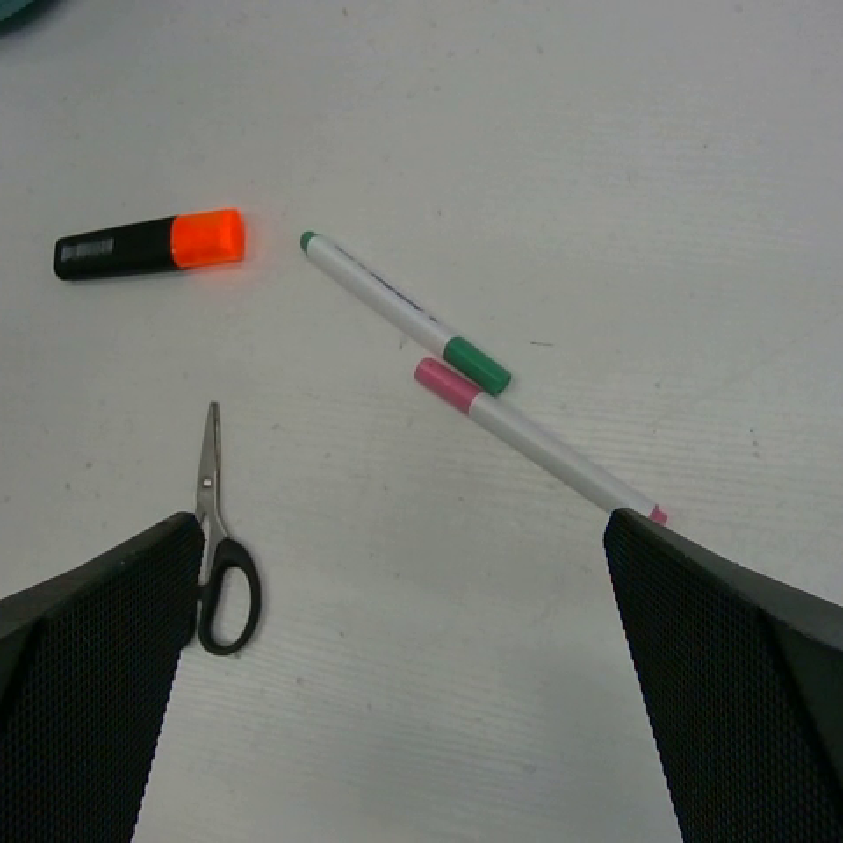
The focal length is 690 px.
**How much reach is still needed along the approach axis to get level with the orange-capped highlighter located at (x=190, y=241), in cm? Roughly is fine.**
21 cm.

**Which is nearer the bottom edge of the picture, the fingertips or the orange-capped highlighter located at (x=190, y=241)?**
The fingertips.

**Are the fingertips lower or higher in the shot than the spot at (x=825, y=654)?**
Higher.

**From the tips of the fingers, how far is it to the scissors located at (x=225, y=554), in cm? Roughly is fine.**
19 cm.

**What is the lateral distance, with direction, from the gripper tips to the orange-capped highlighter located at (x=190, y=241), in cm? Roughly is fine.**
Left 11 cm.

